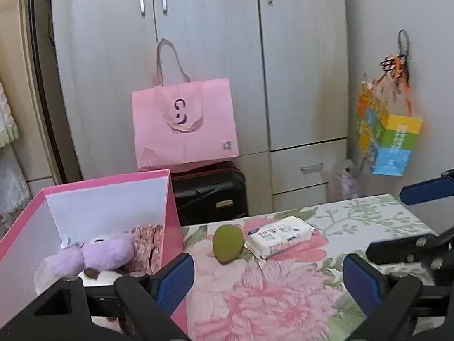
Prompt: Please tell me the depth of the colourful bag at (390,137) as seen from the camera. (Unit: mm)
Response: The camera sees the colourful bag at (390,137) at a depth of 797mm.

Prompt: Which one is less deep in the scene, the purple plush or the black suitcase?
Response: When the purple plush and the black suitcase are compared by distance to the camera, the closer is the purple plush.

Prompt: Depth estimate for the pink tote bag at (183,122), please. (Unit: mm)
Response: The pink tote bag at (183,122) sits 904mm from the camera.

Prompt: What would you say the width of the green pear-shaped soft toy is? (Unit: mm)
Response: Edge to edge, the green pear-shaped soft toy spans 42mm.

